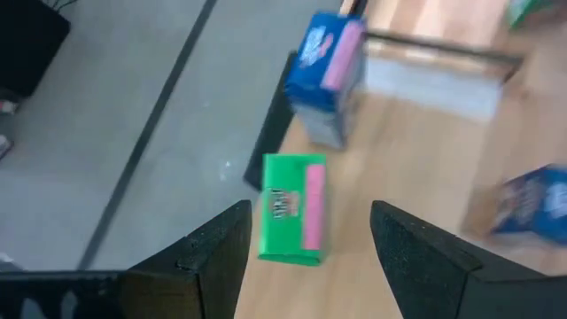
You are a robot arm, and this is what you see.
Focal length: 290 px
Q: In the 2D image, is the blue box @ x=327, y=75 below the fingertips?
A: No.
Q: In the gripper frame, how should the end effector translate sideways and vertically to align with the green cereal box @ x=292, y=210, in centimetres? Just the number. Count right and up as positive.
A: (-1, -4)
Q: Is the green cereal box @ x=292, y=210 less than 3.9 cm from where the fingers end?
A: No.
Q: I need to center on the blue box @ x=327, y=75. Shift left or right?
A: right
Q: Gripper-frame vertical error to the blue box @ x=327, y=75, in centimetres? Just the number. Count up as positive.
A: +4
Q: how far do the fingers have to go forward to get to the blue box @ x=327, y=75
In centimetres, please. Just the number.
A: 11
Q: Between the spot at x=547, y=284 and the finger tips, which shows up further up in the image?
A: The finger tips.
